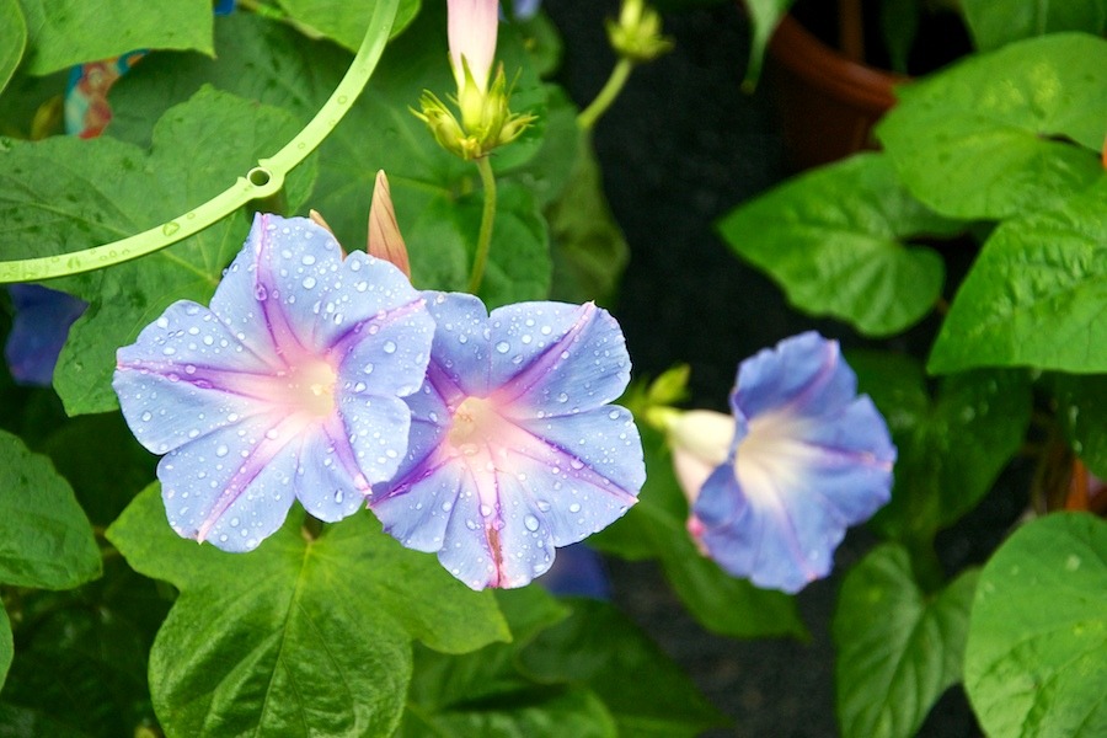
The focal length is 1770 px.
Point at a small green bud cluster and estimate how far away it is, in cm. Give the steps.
Position in the image: (475, 117)
Edge pixels: (417, 117), (534, 116)
Size in the image = sqrt((534 - 417)^2 + (117 - 116)^2) = 117 px
True size ≈ 2.9 cm
Depth = focal length * true size / size in the image = 1770 * 2.9 / 117 = 43.9 cm
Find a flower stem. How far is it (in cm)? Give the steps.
Position in the image: (485, 224)
Edge pixels: (476, 293), (490, 160)
Size in the image = sqrt((490 - 476)^2 + (293 - 160)^2) = 134 px
True size ≈ 3.5 cm
Depth = focal length * true size / size in the image = 1770 * 3.5 / 134 = 46.2 cm
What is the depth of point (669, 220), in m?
0.82
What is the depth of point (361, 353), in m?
0.40
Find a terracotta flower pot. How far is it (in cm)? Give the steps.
Position in the image: (824, 96)
Edge pixels: (780, 23), (859, 150)
Size in the image = sqrt((859 - 780)^2 + (150 - 23)^2) = 150 px
True size ≈ 6.0 cm
Depth = focal length * true size / size in the image = 1770 * 6.0 / 150 = 70.8 cm
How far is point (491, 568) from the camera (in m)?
0.41
